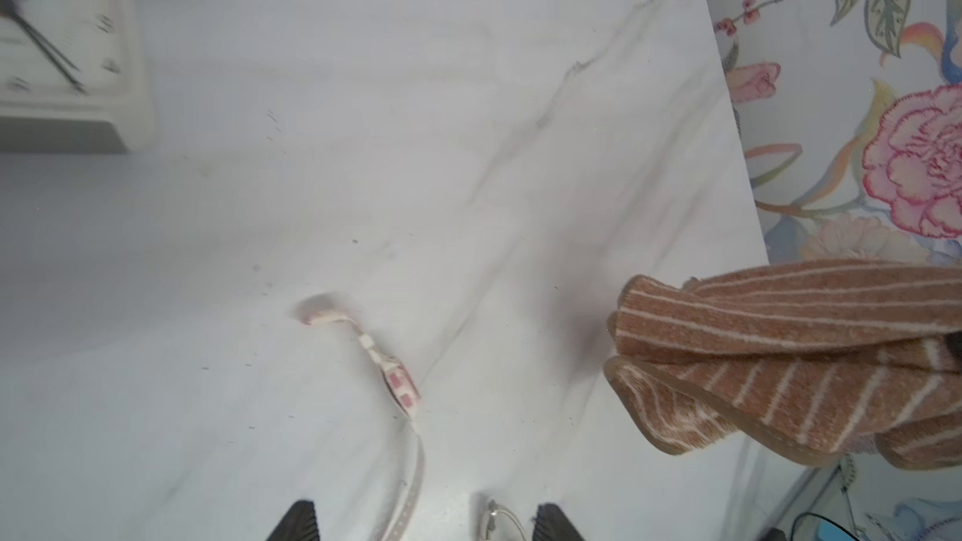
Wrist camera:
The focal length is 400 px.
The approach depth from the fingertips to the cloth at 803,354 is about 0.096 meters.
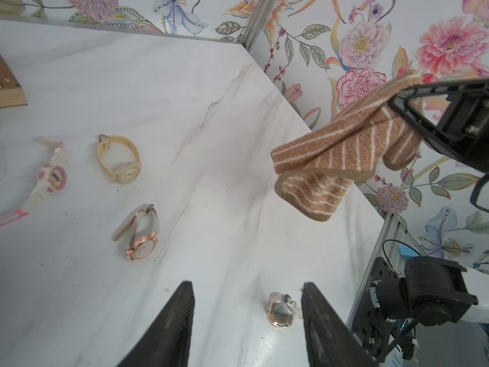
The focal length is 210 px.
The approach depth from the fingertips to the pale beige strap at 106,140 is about 0.222 meters.
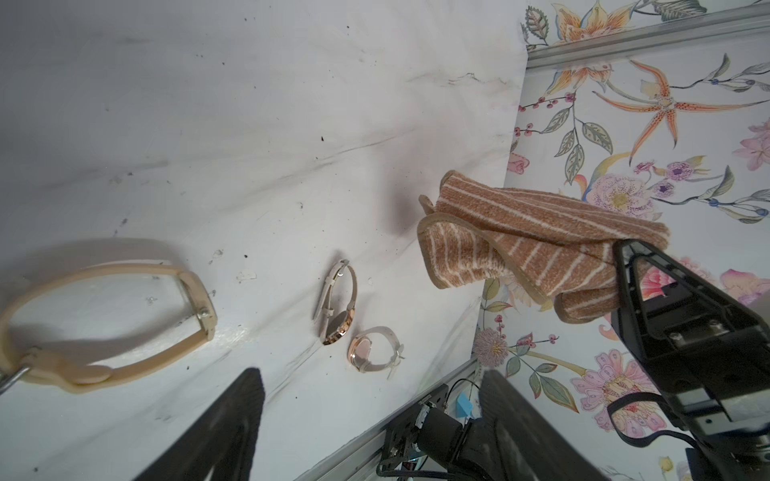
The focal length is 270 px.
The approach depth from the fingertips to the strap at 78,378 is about 0.014 meters.
